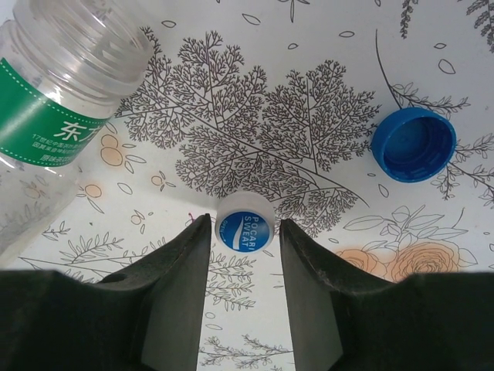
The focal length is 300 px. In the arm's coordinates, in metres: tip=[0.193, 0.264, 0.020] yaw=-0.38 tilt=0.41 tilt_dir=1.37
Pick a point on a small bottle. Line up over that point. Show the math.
Small bottle: at (244, 229)
Where the gripper would land: (244, 223)
Gap right in the image ≈ 0.001 m
Gap up in the image ≈ 0.004 m
Image right, in the arm's axes = (cos(yaw), sin(yaw)) = (cos(-0.38), sin(-0.38)) = (0.929, -0.371)
Image up, in the arm's axes = (-sin(yaw), cos(yaw)) = (0.371, 0.929)
Move = gap right × image right + gap up × image up = 0.001 × (0.929, -0.371) + 0.004 × (0.371, 0.929) = (0.002, 0.003) m
Goal = tip + move = (0.193, 0.264) + (0.002, 0.003) = (0.195, 0.267) m
Length of the move = √(0.002² + 0.003²) = 0.004 m
Lined up to begin with (within 0.02 m)? 0.004 < 0.02, so yes
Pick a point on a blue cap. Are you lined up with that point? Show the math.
Blue cap: at (414, 142)
Where the gripper would land: (244, 223)
Gap right in the image ≈ 0.076 m
Gap up in the image ≈ 0.040 m
Image right, in the arm's axes = (cos(yaw), sin(yaw)) = (cos(-0.38), sin(-0.38)) = (0.929, -0.371)
Image up, in the arm's axes = (-sin(yaw), cos(yaw)) = (0.371, 0.929)
Move = gap right × image right + gap up × image up = 0.076 × (0.929, -0.371) + 0.040 × (0.371, 0.929) = (0.085, 0.009) m
Goal = tip + move = (0.193, 0.264) + (0.085, 0.009) = (0.278, 0.273) m
Length of the move = √(0.085² + 0.009²) = 0.085 m
Lined up (within 0.02 m)? 0.085 ≥ 0.02, so no
